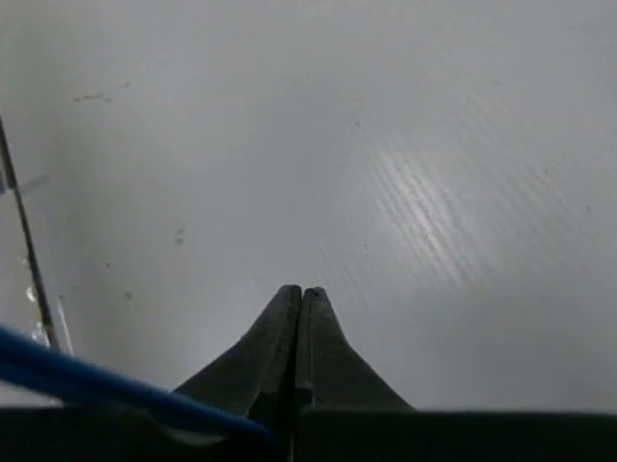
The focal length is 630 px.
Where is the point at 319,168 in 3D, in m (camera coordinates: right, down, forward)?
(0.006, -0.032, 0.321)

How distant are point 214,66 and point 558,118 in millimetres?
197

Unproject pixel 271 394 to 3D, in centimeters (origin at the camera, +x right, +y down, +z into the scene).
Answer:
(-0.5, 2.2, 8.4)

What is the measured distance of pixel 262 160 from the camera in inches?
13.16

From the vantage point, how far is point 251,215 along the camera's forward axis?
32.4cm

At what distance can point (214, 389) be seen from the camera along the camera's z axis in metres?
0.086

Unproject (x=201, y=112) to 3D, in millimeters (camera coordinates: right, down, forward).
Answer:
(-61, -68, 361)

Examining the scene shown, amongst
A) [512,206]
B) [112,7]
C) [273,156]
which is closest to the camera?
[512,206]

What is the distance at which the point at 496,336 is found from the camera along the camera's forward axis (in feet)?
0.856

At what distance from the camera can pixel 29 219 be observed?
1.227ft

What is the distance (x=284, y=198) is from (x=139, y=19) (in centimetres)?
17.9

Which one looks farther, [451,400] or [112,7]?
[112,7]

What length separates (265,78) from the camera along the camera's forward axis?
1.164 feet

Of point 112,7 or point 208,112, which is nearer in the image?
point 208,112

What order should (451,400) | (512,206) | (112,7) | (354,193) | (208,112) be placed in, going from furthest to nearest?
1. (112,7)
2. (208,112)
3. (354,193)
4. (512,206)
5. (451,400)

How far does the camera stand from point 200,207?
33.6cm

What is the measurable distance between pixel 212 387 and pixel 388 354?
19.5 cm

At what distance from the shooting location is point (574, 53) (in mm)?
297

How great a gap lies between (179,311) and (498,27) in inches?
8.55

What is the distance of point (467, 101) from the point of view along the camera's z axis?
0.306 metres

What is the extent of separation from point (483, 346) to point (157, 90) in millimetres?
243

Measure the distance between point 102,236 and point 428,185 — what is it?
0.181 m
